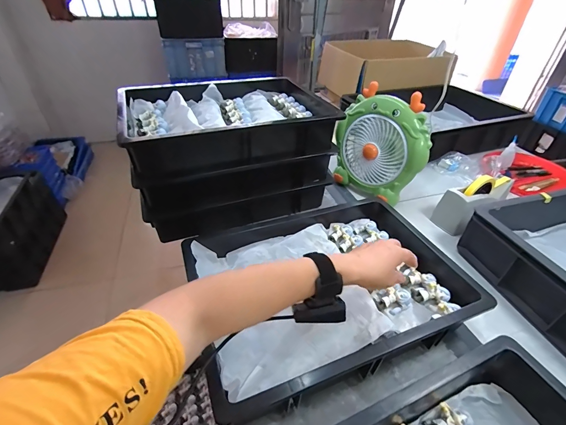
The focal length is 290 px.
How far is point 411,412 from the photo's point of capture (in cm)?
41.2

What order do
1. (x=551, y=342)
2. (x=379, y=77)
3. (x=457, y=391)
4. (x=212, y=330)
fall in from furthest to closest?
(x=379, y=77) > (x=551, y=342) > (x=457, y=391) > (x=212, y=330)

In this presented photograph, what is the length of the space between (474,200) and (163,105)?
0.85 metres

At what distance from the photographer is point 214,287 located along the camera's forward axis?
0.33 meters

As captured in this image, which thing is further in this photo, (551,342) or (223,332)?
(551,342)

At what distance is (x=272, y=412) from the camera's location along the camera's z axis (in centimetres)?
41.4

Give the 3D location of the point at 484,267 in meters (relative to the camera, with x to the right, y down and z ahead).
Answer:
(0.433, 0.119, 0.633)

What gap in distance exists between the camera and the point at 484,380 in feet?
1.43

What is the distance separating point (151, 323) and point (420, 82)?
1.47 meters

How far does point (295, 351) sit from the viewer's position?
1.453 ft

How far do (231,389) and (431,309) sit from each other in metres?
0.37

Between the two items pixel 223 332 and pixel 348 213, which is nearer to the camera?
pixel 223 332

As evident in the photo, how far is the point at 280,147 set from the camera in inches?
25.13

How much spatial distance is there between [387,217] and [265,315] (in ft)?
1.42

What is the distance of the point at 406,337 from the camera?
415mm

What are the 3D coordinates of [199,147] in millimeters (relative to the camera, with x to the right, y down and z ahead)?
(-163, -128, 576)

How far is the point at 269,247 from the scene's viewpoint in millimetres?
589

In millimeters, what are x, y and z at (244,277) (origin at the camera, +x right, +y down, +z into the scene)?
(-45, 75, 339)

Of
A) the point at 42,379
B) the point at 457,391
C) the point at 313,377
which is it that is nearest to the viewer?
the point at 42,379

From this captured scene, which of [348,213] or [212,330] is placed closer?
[212,330]

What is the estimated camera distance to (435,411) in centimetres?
41.3

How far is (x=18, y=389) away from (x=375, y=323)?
1.384 feet

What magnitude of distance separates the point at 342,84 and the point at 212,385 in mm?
1662
